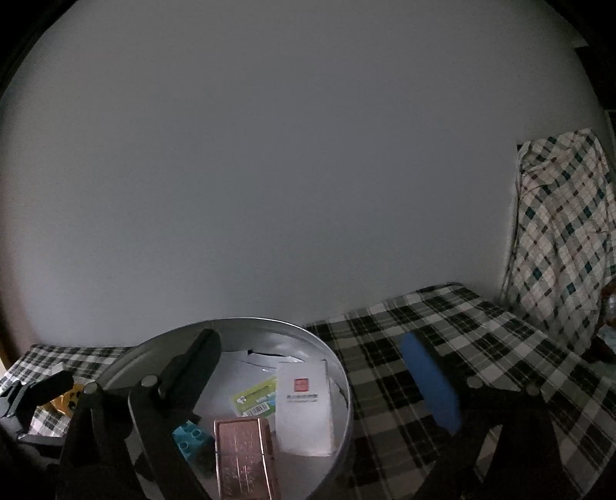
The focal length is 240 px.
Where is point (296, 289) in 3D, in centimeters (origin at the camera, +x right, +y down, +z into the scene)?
(-2.1, 3.8, 35.4)

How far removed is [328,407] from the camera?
15.4cm

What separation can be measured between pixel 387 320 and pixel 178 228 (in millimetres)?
339

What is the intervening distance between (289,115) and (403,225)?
238 mm

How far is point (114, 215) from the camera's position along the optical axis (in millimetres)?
277

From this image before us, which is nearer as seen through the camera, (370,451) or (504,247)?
(370,451)

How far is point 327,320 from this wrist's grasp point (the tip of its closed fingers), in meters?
0.252

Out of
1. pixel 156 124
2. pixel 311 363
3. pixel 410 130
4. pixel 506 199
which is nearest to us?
pixel 311 363

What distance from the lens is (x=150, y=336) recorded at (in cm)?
34.0

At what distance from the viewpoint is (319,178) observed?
312mm

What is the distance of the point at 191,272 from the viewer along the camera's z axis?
1.057 feet

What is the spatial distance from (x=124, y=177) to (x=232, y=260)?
22.8cm

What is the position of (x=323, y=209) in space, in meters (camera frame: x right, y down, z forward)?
(0.018, -0.077, 0.326)

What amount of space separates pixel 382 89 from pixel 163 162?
34.6 centimetres

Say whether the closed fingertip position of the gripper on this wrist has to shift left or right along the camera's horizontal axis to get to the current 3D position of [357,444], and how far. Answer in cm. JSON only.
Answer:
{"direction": "right", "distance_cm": 3.8}

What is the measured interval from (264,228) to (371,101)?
0.823 ft

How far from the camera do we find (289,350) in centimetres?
26.7

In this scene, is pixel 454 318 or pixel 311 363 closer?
pixel 311 363

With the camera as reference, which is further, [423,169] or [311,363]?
[423,169]

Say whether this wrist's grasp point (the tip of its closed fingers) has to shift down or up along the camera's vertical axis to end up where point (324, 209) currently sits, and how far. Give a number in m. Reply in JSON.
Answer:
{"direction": "up", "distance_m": 0.113}

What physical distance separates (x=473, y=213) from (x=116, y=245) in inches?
25.12

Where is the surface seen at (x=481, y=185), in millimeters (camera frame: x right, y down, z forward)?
(334, -154, 354)

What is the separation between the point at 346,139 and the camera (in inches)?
11.83

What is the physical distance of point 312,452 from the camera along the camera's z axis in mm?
129

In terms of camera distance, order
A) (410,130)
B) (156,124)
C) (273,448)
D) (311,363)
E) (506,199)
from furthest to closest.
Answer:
(506,199), (410,130), (156,124), (311,363), (273,448)

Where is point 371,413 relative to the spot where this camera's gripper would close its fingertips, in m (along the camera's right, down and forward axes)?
(0.056, 0.104, 0.056)

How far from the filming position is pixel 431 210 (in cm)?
35.2
